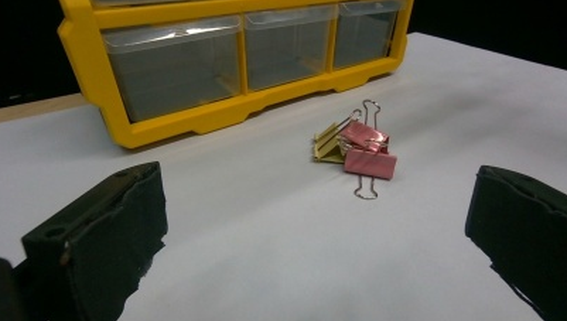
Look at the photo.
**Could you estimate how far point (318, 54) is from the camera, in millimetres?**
369 mm

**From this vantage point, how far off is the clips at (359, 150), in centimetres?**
25.6 cm

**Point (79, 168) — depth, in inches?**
10.4 in

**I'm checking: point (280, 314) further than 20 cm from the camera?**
no

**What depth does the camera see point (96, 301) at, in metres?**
0.062 m

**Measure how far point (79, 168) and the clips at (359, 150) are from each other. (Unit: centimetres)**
24.0 cm

